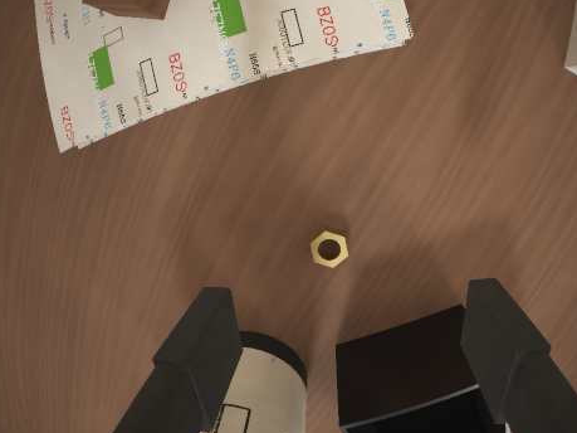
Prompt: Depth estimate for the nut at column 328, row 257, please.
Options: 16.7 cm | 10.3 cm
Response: 16.7 cm

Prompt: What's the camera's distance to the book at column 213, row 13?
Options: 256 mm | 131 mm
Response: 131 mm

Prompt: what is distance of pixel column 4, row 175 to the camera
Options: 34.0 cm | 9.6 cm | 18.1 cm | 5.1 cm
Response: 18.1 cm

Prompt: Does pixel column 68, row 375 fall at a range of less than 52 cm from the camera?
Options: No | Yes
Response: Yes

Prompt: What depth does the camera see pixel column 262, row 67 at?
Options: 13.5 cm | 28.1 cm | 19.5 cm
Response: 13.5 cm

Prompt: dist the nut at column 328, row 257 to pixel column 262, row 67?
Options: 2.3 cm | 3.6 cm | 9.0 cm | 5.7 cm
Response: 9.0 cm

